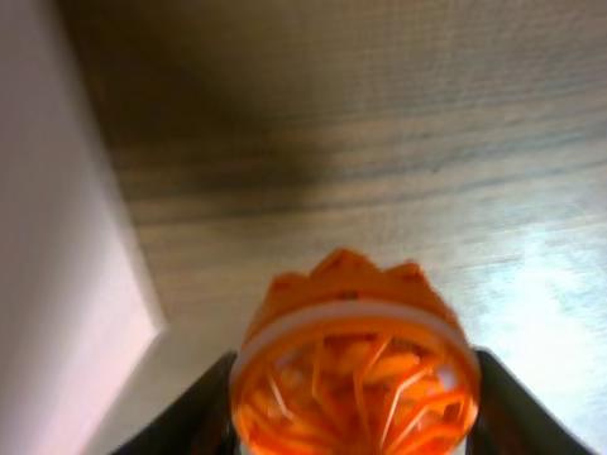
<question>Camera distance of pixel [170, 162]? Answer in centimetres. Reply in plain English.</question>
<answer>It's roughly 14.3 cm from the lens.</answer>
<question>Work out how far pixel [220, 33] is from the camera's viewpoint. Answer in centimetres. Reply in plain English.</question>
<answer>It's 12.6 cm away.</answer>
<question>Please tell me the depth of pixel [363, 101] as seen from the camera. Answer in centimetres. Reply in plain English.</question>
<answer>Close to 13.0 cm.</answer>
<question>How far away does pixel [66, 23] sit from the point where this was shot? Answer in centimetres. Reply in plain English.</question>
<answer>Its depth is about 12.9 cm.</answer>
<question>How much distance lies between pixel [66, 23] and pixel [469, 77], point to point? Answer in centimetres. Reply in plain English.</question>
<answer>Somewhere around 12.5 cm.</answer>
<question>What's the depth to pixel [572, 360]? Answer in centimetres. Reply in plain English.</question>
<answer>Close to 16.2 cm.</answer>
